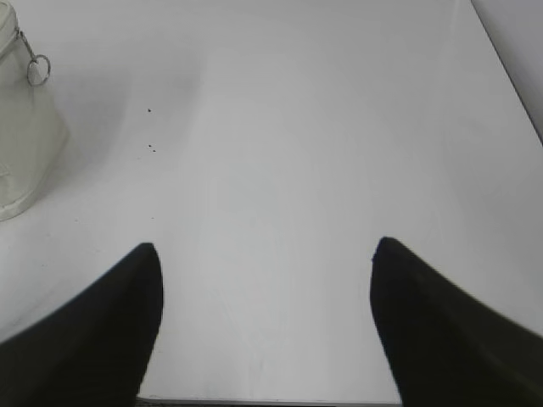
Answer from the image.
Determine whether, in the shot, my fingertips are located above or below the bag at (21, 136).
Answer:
below
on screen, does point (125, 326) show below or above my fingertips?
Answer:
below
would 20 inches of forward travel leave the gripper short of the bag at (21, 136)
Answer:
nope
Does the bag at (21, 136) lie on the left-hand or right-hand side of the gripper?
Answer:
left
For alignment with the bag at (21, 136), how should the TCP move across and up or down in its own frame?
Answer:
left: 8.0 inches, down: 1.3 inches
